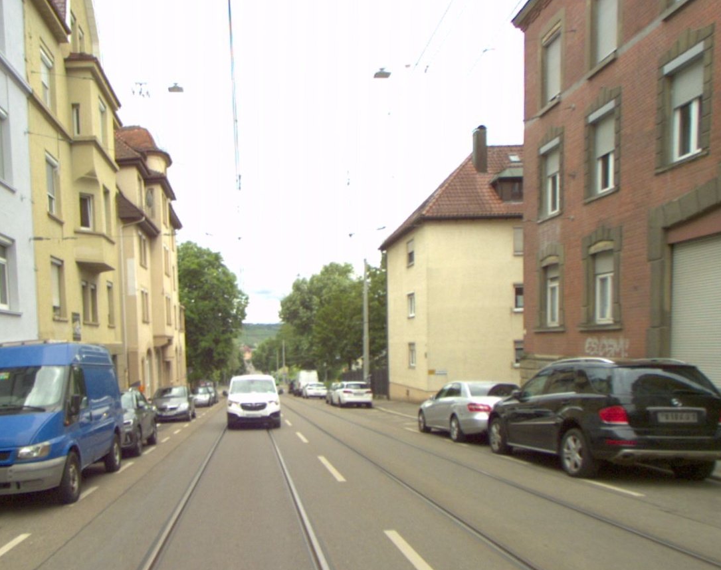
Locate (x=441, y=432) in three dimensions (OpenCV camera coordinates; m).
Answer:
(1.92, 3.79, 15.73)

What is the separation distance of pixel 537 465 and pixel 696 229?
19.4 ft

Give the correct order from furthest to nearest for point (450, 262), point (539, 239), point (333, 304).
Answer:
1. point (333, 304)
2. point (450, 262)
3. point (539, 239)

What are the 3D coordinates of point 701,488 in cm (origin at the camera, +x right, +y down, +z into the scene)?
(472, 295, 933)

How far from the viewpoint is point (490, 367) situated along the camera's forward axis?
31871 mm

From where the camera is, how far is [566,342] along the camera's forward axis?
18.4 meters

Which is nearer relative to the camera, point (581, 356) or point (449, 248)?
point (581, 356)

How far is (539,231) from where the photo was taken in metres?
20.3

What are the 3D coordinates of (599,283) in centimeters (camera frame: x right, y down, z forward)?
(587, 12, 1730)

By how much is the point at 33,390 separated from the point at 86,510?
2218 millimetres

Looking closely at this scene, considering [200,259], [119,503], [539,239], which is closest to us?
[119,503]

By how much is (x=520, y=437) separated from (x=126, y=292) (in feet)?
85.1

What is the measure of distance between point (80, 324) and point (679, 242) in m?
17.5

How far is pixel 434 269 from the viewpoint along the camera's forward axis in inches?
1251

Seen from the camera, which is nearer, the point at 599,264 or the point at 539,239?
the point at 599,264

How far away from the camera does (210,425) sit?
2205 cm

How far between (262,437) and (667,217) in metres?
11.2

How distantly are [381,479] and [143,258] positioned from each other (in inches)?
1121

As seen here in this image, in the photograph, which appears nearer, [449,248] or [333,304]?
[449,248]

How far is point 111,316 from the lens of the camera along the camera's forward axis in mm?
25984

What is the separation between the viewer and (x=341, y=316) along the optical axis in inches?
2678

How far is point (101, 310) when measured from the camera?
23385 mm

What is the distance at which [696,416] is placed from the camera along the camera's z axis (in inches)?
343
